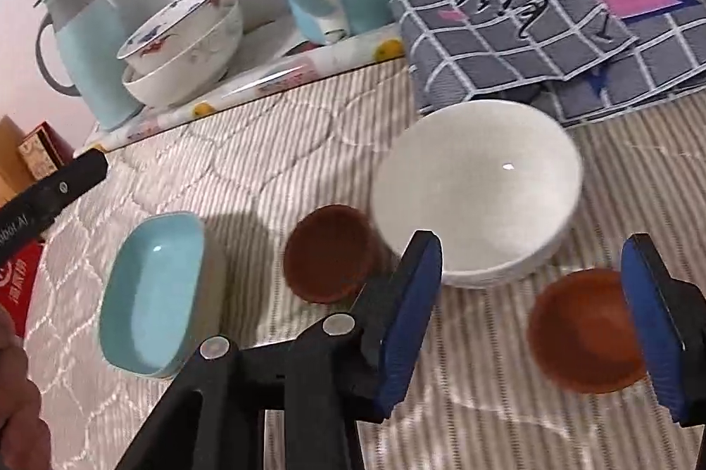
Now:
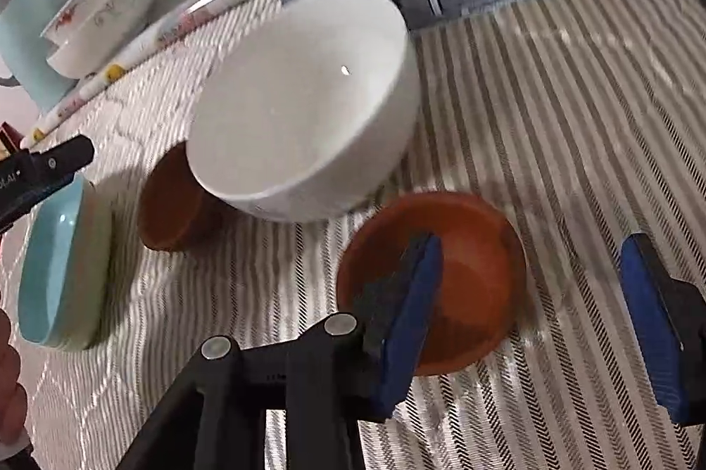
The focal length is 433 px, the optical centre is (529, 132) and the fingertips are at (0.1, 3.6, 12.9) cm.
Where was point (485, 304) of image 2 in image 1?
[625, 348]
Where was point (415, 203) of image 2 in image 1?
[580, 277]
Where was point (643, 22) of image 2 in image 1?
out of view
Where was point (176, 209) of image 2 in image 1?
[335, 266]
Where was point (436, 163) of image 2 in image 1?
[577, 246]
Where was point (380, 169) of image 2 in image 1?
[550, 252]
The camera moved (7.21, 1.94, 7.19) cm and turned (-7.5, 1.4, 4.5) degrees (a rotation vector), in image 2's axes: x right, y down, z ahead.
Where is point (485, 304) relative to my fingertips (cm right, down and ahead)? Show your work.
Match in image 1: (625, 348)
Lens distortion: too large to triangulate
Depth by eye ≈ 15.3 cm
Right of the camera ≈ -1.7 cm
Down from the camera ≈ 6.5 cm
Offset = (right, down, depth) − fingertips = (-1.7, 6.5, 15.3) − (0.1, 3.6, 12.9) = (-1.8, 2.9, 2.4) cm
Between the fingers? no
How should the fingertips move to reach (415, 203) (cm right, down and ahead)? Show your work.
Match in image 1: (580, 277)
Lens distortion: small
Without the rotation = (580, 277) rotated by (7.5, -1.4, -4.5) degrees = (576, 212)
Disparity in x = 576 − 415 = 161 px
Pixels from centre = 576 − 529 = 47 px
Depth = (focal length × move right − pixels from centre × move ahead) ÷ disparity = (433 × 7.21 − 47 × 7.19) ÷ 161 = (3121.93 − 337.93) ÷ 161 = 2784 ÷ 161 = 17.3 cm
Right of the camera ≈ -4.7 cm
Down from the camera ≈ 3.0 cm
Offset = (right, down, depth) − fingertips = (-4.7, 3.0, 17.3) − (0.1, 3.6, 12.9) = (-4.8, -0.6, 4.4) cm
Between the fingers? no
